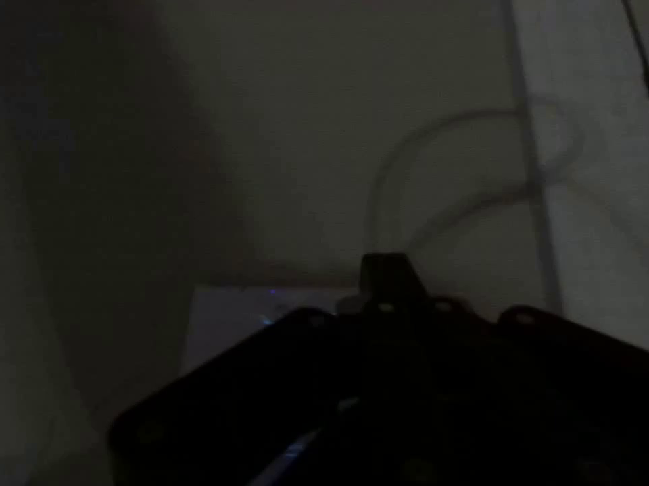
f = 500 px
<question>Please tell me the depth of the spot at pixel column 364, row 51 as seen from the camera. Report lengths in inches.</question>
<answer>11.1 inches</answer>
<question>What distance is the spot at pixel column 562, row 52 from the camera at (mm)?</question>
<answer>275 millimeters</answer>
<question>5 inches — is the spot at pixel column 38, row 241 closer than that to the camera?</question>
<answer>no</answer>
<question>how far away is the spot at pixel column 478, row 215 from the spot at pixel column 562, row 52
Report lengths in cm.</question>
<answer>11.5 centimeters</answer>
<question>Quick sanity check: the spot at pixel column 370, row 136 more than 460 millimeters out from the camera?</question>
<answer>no</answer>
